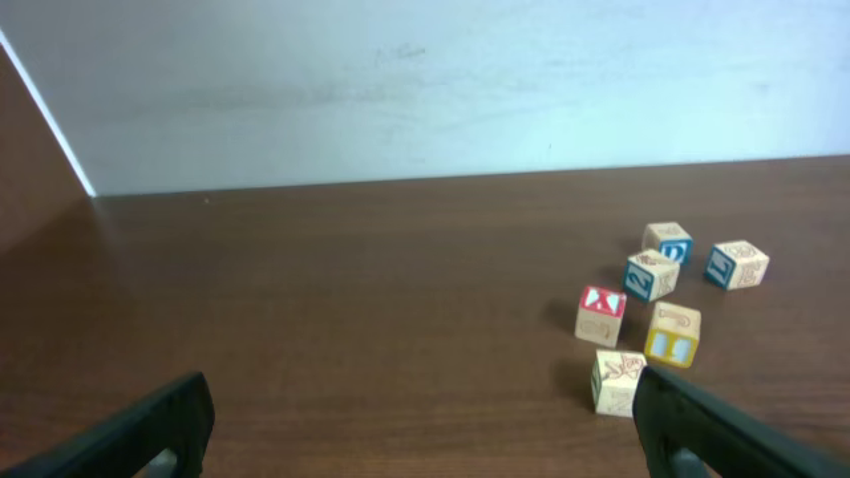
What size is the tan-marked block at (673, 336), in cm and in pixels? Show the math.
True size: about 4.3 cm
Edge pixels: (666, 363), (681, 306)
Apparent size = sqrt((681 - 666)^2 + (363 - 306)^2) = 59 px
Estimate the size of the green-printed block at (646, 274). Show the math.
True size: about 4.3 cm
Edge pixels: (626, 269), (676, 282)
Apparent size = sqrt((676 - 626)^2 + (282 - 269)^2) = 52 px
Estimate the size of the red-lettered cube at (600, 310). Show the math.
True size: about 4.3 cm
Edge pixels: (593, 342), (606, 289)
Apparent size = sqrt((606 - 593)^2 + (342 - 289)^2) = 55 px
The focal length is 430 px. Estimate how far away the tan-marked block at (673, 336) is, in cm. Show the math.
Distance from the camera = focal length * true size / apparent size = 430 * 4.3 / 59 = 31.3 cm
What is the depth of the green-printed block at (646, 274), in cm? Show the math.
Distance from the camera = focal length * true size / apparent size = 430 * 4.3 / 52 = 35.6 cm
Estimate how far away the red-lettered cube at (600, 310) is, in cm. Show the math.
Distance from the camera = focal length * true size / apparent size = 430 * 4.3 / 55 = 33.6 cm
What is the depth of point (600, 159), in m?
0.620
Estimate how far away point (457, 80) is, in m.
0.573
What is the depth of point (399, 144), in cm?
62.1
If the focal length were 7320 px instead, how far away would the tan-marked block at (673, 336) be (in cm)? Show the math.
Distance from the camera = focal length * true size / apparent size = 7320 * 4.3 / 59 = 533.5 cm
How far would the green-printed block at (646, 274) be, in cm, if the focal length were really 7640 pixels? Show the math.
Distance from the camera = focal length * true size / apparent size = 7640 * 4.3 / 52 = 631.8 cm
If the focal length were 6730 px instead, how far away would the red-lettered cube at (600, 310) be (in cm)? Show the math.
Distance from the camera = focal length * true size / apparent size = 6730 * 4.3 / 55 = 526.2 cm
